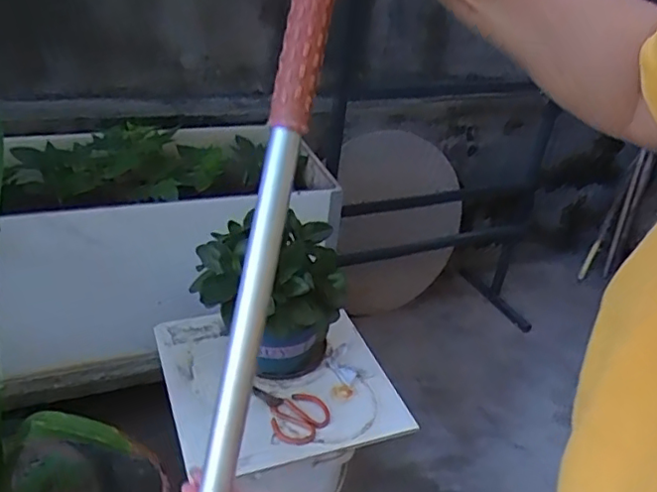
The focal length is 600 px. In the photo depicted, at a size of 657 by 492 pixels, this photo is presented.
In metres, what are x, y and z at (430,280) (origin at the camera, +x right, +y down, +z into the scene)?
(0.353, 0.119, 2.093)

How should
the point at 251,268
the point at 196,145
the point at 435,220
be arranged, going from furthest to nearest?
1. the point at 435,220
2. the point at 196,145
3. the point at 251,268

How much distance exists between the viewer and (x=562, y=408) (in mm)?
1705

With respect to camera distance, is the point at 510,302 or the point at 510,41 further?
the point at 510,302

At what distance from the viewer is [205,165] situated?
58.49 inches

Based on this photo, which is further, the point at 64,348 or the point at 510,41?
the point at 64,348

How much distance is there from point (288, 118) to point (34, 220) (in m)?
0.93

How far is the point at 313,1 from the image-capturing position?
402mm

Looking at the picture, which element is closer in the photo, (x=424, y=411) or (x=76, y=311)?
(x=76, y=311)

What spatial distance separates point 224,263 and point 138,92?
861 mm

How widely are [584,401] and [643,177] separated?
2.28 meters

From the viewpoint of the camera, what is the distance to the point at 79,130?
1.50m

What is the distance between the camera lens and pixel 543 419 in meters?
1.67

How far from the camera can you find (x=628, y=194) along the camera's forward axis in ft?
7.75

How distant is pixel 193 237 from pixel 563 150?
133.2 centimetres

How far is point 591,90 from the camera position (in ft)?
1.49

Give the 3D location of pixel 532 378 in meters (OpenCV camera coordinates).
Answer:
(0.619, 0.402, 1.834)

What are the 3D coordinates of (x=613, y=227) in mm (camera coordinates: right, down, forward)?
(1126, -72, 2383)

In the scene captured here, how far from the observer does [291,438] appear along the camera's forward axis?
1.04m

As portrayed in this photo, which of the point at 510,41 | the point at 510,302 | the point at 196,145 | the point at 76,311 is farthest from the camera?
the point at 510,302

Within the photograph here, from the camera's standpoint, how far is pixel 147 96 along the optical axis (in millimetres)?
1656

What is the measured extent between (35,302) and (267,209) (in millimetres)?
1078

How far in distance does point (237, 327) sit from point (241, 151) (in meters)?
1.22
